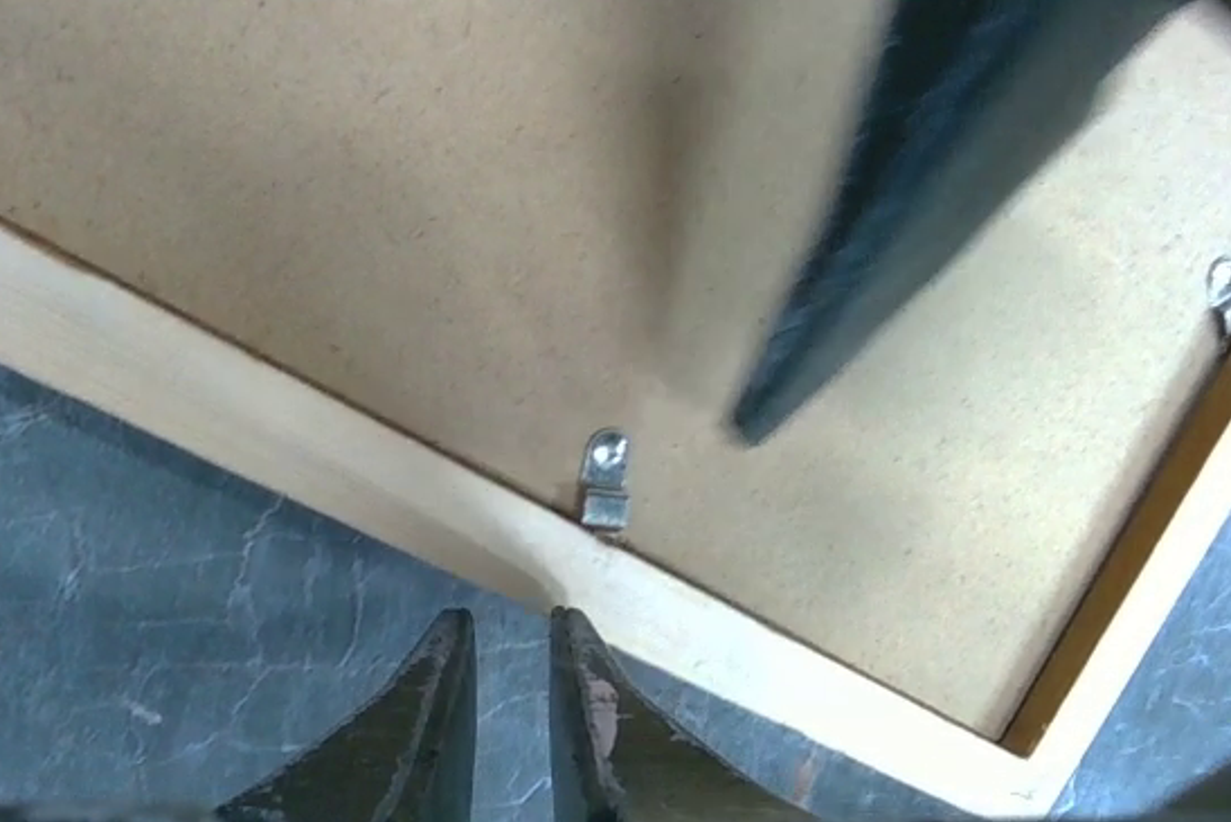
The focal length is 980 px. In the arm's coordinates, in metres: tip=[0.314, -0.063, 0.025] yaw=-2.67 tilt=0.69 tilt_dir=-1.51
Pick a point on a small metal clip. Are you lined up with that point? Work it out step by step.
Small metal clip: at (601, 471)
Spot straight below the gripper: (495, 615)
Error right in the image ≈ 0.018 m
Error up in the image ≈ 0.022 m
Image right, in the arm's axes = (cos(yaw), sin(yaw)) = (cos(-2.67), sin(-2.67)) = (-0.891, -0.454)
Image up, in the arm's axes = (-sin(yaw), cos(yaw)) = (0.454, -0.891)
Move = error right × image right + error up × image up = 0.018 × (-0.891, -0.454) + 0.022 × (0.454, -0.891) = (-0.006, -0.028) m
Goal = tip + move = (0.314, -0.063) + (-0.006, -0.028) = (0.308, -0.091) m
Length of the move = √((-0.006)² + (-0.028)²) = 0.029 m
Lined up (within 0.02 m)? 0.029 ≥ 0.02, so no
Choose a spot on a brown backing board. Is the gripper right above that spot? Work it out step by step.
Brown backing board: at (455, 179)
Spot straight below the gripper: (495, 615)
Error right in the image ≈ -0.005 m
Error up in the image ≈ 0.065 m
Image right, in the arm's axes = (cos(yaw), sin(yaw)) = (cos(-2.67), sin(-2.67)) = (-0.891, -0.454)
Image up, in the arm's axes = (-sin(yaw), cos(yaw)) = (0.454, -0.891)
Move = error right × image right + error up × image up = -0.005 × (-0.891, -0.454) + 0.065 × (0.454, -0.891) = (0.034, -0.056) m
Goal = tip + move = (0.314, -0.063) + (0.034, -0.056) = (0.348, -0.119) m
Length of the move = √(0.034² + (-0.056)²) = 0.066 m
Lined up (within 0.02 m)? 0.066 ≥ 0.02, so no
